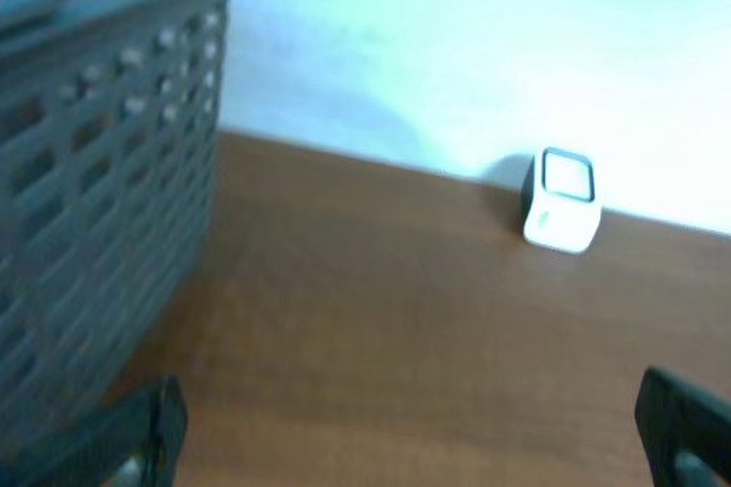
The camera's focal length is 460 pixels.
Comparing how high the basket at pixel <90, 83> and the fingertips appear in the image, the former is higher.
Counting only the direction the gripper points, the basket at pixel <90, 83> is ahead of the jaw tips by 12.6 centimeters.
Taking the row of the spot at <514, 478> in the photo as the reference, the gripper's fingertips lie above it.
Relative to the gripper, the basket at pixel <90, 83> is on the left.
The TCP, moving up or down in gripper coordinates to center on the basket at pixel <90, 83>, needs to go 4.5 centimeters up.
